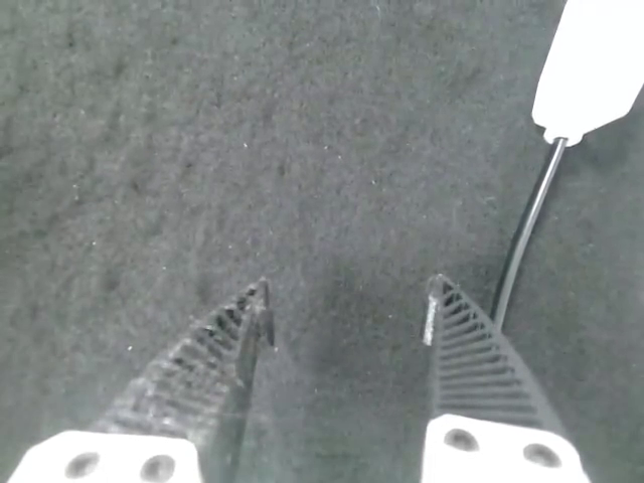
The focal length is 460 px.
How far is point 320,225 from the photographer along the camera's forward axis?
0.150 meters

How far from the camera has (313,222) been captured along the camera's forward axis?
150 millimetres

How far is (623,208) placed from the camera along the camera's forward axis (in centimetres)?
15.0

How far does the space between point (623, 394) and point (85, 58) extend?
0.683ft

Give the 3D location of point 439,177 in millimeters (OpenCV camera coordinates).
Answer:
(41, -19, 152)

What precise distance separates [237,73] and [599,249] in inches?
5.23

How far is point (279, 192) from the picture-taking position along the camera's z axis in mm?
152

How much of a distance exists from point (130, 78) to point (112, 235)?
54 millimetres

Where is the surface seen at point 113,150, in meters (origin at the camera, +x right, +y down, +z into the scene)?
(-0.068, -0.028, 0.154)

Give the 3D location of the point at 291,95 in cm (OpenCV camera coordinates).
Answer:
(-0.9, -4.8, 15.6)

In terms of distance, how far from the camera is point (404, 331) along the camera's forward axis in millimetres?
146

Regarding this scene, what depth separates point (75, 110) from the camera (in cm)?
15.6

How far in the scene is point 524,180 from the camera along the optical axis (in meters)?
0.151

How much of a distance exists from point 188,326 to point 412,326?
71 millimetres

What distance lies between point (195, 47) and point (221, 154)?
0.039m

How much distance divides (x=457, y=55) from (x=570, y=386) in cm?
11.4

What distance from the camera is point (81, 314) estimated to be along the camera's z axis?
14.8 cm

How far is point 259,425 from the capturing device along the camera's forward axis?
0.143 m
